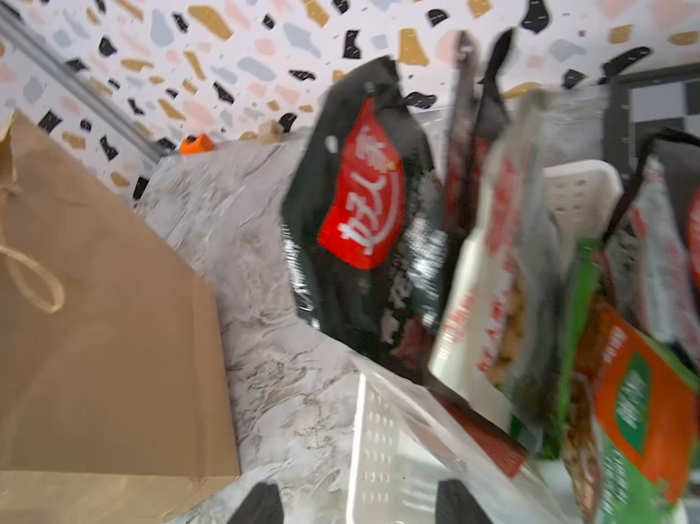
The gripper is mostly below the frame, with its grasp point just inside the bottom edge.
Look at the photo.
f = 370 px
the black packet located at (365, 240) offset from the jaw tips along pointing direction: 14.4 cm
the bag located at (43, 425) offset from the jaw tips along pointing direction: 12.6 cm
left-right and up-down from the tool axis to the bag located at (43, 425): 22.2 cm to the left and 10.5 cm down
